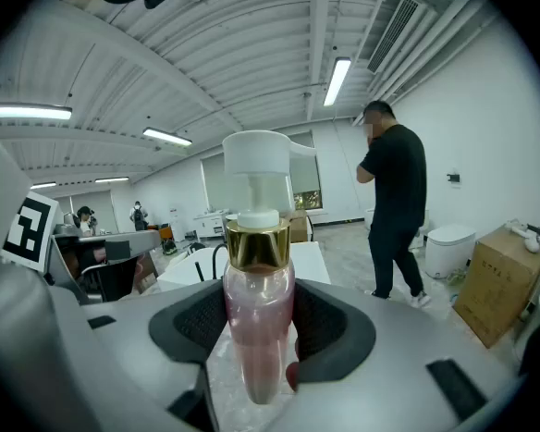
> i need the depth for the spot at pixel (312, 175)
Around 132.4 inches.
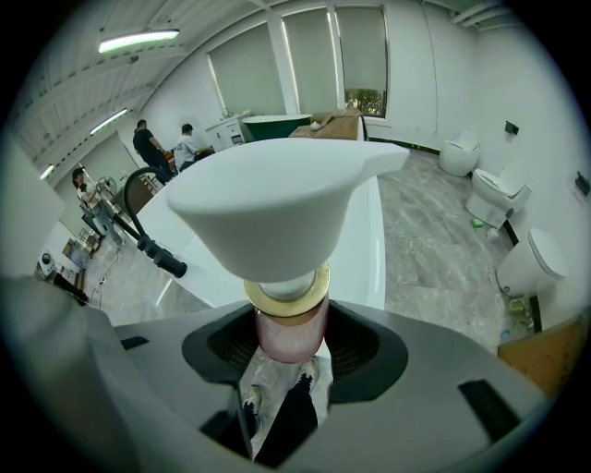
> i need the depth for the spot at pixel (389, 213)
Around 39.5 inches.
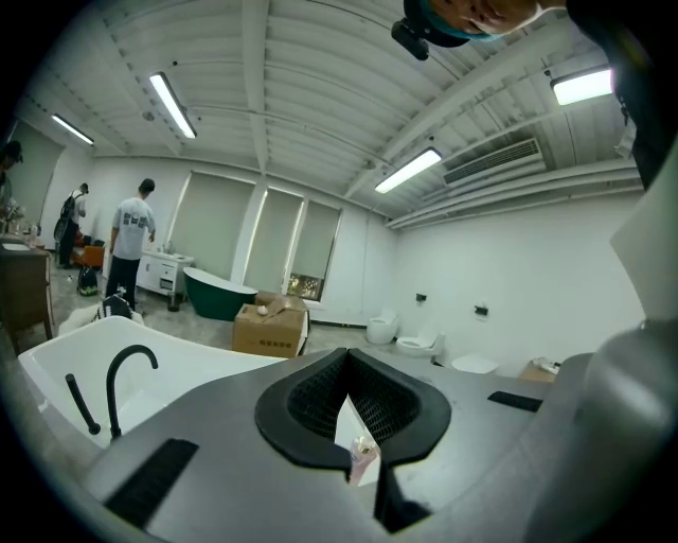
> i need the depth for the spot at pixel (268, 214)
Around 111.2 inches.
